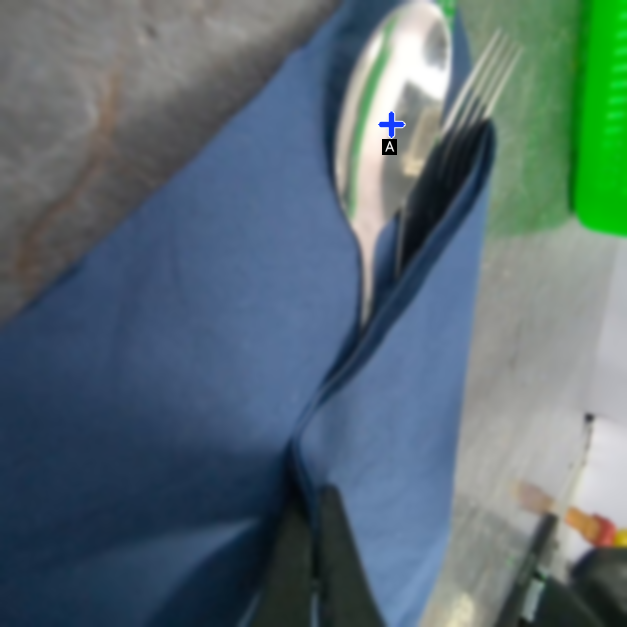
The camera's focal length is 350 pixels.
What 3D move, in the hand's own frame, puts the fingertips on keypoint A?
0.8 in to the right, 3.4 in up, 1.0 in forward.
